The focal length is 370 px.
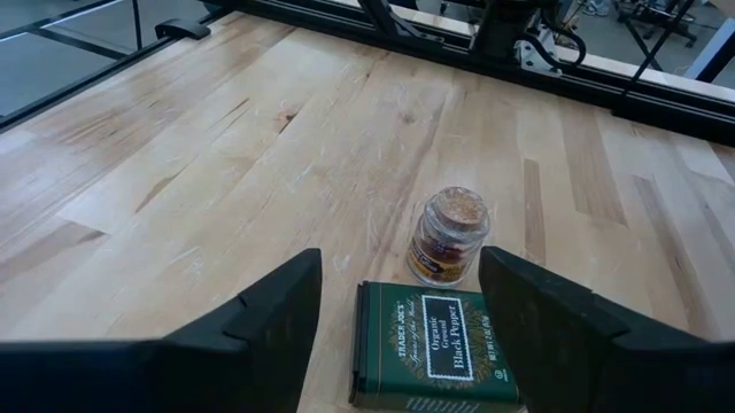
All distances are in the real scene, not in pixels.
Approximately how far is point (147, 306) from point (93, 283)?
0.04 metres

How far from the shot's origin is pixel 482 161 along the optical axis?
1.126ft

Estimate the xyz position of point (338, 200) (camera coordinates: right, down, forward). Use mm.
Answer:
(-21, -3, 283)

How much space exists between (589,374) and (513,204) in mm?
261

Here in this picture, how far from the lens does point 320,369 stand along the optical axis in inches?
7.63

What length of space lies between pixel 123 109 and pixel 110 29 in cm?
267.4

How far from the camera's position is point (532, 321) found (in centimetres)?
7.8

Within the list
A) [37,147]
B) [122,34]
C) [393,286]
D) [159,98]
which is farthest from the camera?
[122,34]

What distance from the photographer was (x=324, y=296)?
0.22 metres

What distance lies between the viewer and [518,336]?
0.275 ft

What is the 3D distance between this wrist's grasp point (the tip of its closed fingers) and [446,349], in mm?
89

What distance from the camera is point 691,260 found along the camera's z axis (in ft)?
0.94

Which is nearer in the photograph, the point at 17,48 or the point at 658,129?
the point at 658,129

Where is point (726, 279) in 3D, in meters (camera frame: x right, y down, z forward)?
(0.271, 0.057, 0.278)

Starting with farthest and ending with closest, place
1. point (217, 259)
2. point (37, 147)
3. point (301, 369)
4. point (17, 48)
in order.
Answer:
1. point (17, 48)
2. point (37, 147)
3. point (217, 259)
4. point (301, 369)

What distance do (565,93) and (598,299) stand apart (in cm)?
46.1

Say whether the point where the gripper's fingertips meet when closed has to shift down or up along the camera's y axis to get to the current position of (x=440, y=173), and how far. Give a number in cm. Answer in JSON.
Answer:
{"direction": "up", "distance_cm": 4.5}

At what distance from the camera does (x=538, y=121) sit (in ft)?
1.35

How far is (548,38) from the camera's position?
0.47m

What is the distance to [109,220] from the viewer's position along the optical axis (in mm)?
241

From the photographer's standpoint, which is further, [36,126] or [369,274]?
[36,126]

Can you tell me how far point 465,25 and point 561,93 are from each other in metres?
0.19

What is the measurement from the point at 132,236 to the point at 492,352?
0.22 metres

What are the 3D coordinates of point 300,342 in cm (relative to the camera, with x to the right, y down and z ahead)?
(-1.5, 3.1, 8.4)

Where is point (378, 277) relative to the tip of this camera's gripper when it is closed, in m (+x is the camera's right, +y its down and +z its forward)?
(-0.003, 0.028, 0.130)

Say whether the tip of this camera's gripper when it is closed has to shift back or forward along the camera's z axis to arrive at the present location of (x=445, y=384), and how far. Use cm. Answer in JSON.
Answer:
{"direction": "forward", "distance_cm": 5.7}

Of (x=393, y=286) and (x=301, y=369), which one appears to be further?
(x=393, y=286)
